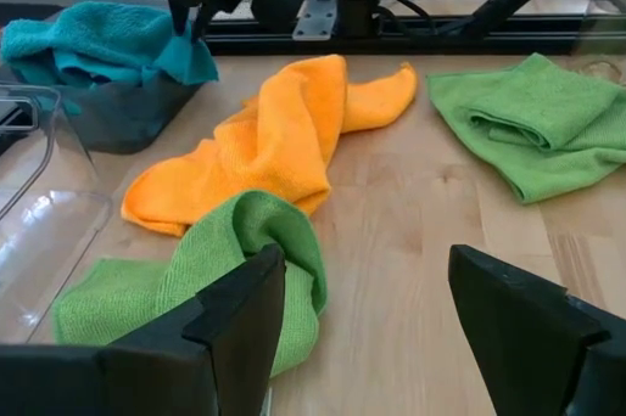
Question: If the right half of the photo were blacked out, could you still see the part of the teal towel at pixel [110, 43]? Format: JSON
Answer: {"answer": "yes"}

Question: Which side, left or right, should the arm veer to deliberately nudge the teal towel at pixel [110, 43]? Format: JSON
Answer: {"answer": "left"}

